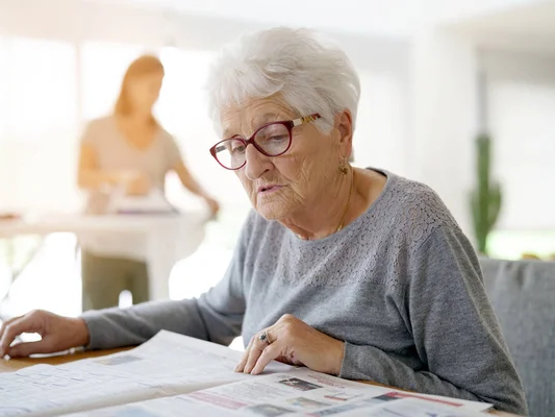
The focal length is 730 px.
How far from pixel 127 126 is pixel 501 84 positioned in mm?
5287

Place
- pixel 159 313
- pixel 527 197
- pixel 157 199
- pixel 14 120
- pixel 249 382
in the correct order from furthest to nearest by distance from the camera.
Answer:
pixel 527 197, pixel 14 120, pixel 157 199, pixel 159 313, pixel 249 382

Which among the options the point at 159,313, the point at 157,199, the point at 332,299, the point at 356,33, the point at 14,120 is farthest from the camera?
the point at 356,33

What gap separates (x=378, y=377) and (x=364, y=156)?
20.0ft

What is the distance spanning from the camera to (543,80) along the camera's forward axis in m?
8.31

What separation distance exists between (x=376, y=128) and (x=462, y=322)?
6.11 metres

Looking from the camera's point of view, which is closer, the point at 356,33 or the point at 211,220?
the point at 211,220

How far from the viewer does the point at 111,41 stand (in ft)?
17.7

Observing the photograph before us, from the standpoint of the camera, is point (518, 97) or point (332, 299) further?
point (518, 97)

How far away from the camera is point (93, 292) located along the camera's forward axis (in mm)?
3621

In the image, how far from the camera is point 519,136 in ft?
26.5

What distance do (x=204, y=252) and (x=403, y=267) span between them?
17.4 feet

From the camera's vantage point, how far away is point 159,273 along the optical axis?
3.78 meters

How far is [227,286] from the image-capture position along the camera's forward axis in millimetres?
1409

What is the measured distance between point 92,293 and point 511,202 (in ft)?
18.6

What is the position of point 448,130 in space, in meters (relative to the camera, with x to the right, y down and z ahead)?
(1.66, -0.75, 7.10)

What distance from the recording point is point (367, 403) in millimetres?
780

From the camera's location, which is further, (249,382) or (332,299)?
(332,299)

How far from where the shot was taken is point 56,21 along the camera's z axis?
518 centimetres

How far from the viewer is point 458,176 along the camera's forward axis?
714 centimetres

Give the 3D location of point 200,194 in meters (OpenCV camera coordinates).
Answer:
(-0.40, -0.07, 3.80)

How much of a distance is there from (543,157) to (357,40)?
278 centimetres

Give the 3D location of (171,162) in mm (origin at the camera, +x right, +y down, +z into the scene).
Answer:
(-559, -244, 3836)
